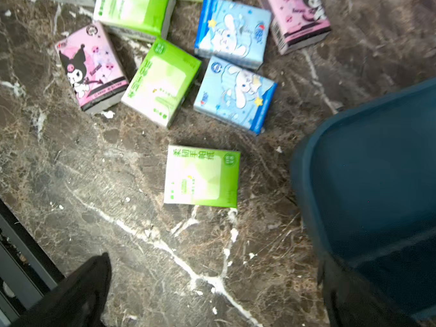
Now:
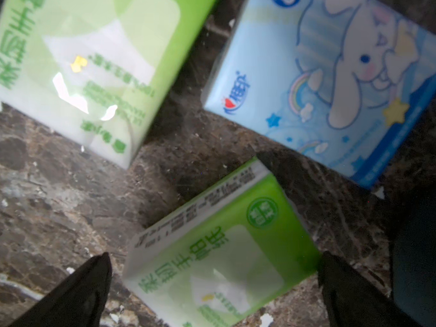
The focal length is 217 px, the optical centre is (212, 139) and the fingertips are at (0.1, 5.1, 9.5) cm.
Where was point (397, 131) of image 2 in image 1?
[261, 108]
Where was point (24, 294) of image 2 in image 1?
[100, 216]
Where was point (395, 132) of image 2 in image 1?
[261, 109]
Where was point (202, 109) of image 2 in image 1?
[193, 110]
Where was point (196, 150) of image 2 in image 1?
[192, 131]
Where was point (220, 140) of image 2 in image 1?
[202, 127]
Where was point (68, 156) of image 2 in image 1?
[136, 136]
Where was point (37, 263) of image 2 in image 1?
[111, 195]
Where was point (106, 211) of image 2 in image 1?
[150, 163]
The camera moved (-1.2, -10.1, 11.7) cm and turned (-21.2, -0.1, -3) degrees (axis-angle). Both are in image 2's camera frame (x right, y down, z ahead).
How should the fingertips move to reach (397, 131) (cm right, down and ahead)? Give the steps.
In image 1: (261, 108)
Lens distortion: small
With the camera's turn undone = (261, 108) rotated by (21.2, 0.1, 3) degrees = (272, 20)
Parallax in x = 272 - 397 = -125 px
Pixels from centre = 272 - 212 = 60 px
Depth = (focal length · move right - pixels from centre · move ahead) / parallax = (217 · (-1.2) - 60 · 11.7) / (-125) = (-260.4 - 702) / (-125) = -962.4 / (-125) = 7.7 cm
Right of the camera = (x - centre x) · depth / focal length = (397 - 212) · 7.7 / 217 = 6.6 cm
Down from the camera = (y - centre y) · depth / focal length = (131 - 139) · 7.7 / 217 = -0.3 cm
From the fingertips = (right, down, depth) - fingertips = (6.6, -0.3, 7.7) - (0.1, 5.1, 9.5) = (6.5, -5.4, -1.8) cm
Between the fingers? no
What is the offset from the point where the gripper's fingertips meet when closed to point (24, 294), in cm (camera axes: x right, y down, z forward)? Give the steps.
In image 1: (100, 216)
Lens distortion: small
With the camera's turn undone = (100, 216) rotated by (21.2, 0.1, 3) degrees = (105, 127)
Parallax in y = 127 - 294 = -167 px
Pixels from centre = 127 - 139 = -12 px
Depth = (focal length · move down - pixels from centre · move ahead) / parallax = (217 · (-10.1) - (-12) · 11.7) / (-167) = (-2191.7 - (-140.4)) / (-167) = -2051.3 / (-167) = 12.3 cm
Right of the camera ≈ -10.7 cm
Down from the camera ≈ 8.2 cm
From the fingertips = (right, down, depth) - fingertips = (-10.7, 8.2, 12.3) - (0.1, 5.1, 9.5) = (-10.8, 3.1, 2.8) cm
Between the fingers? no
